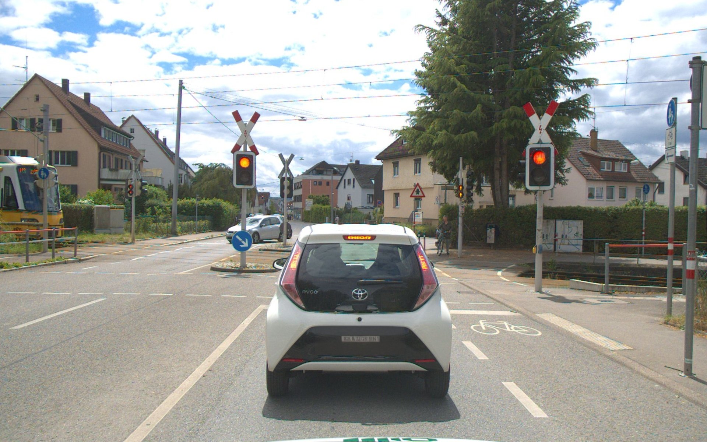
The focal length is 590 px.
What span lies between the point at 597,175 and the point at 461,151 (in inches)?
1459

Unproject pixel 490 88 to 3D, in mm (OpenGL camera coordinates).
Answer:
(6103, 5705, -27733)

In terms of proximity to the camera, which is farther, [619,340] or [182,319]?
[182,319]

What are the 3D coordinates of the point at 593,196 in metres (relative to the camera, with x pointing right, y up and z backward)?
(23.56, 2.05, -59.97)

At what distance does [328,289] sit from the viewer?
4.96 m

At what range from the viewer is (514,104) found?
2622 cm

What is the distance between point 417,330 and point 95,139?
5459cm

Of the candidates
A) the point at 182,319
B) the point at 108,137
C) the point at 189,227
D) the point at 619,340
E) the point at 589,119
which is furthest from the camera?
the point at 108,137

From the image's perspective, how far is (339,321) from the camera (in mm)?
4907

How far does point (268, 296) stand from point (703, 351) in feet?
25.1

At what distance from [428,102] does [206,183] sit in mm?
48001

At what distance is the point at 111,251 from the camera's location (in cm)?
2461

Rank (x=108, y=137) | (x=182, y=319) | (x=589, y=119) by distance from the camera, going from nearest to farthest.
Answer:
(x=182, y=319)
(x=589, y=119)
(x=108, y=137)

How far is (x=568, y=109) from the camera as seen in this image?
2574 cm

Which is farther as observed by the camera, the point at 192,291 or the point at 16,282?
the point at 16,282

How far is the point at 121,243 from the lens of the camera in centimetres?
3059

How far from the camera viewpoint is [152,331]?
8007mm

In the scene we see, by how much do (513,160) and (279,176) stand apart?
1131 centimetres

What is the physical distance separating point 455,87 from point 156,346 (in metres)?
21.9

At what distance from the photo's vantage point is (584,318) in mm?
9525

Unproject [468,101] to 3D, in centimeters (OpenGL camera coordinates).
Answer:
(472, 479, -2573)

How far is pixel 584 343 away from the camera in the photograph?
7.73 metres

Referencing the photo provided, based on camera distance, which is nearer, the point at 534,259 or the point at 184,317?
the point at 184,317
